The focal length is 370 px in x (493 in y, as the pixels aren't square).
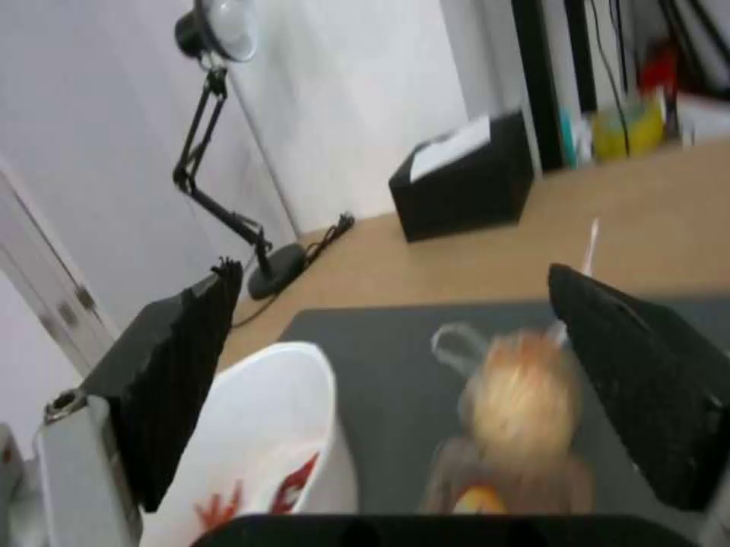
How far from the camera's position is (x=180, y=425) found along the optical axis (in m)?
0.09

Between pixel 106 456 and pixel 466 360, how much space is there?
1.215ft

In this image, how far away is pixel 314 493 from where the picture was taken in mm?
256

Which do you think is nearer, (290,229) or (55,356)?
(55,356)

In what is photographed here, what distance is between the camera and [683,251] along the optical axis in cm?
36.4

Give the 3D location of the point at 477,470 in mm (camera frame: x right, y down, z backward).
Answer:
(89, 120, -294)

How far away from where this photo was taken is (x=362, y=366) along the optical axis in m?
0.48

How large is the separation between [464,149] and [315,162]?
42.2cm

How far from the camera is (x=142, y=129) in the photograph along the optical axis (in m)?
1.03

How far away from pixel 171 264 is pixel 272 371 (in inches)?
33.30

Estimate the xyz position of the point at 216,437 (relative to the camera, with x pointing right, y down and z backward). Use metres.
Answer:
(-0.168, 0.140, -0.415)

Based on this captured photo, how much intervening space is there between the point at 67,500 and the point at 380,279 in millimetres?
578

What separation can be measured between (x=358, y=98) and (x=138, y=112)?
0.67 m

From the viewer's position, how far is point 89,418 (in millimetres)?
70

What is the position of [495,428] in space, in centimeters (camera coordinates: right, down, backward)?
(10.0, 9.1, -28.2)

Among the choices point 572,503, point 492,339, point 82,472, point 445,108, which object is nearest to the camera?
point 82,472

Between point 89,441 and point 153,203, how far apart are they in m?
1.16

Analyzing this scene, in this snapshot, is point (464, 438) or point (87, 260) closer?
point (464, 438)

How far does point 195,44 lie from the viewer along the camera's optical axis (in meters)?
0.68

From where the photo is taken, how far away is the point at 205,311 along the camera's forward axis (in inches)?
4.11

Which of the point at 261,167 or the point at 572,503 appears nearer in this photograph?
the point at 572,503

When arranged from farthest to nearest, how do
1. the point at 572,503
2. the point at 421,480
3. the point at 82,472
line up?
the point at 421,480, the point at 572,503, the point at 82,472

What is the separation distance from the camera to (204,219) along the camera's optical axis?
1.18m
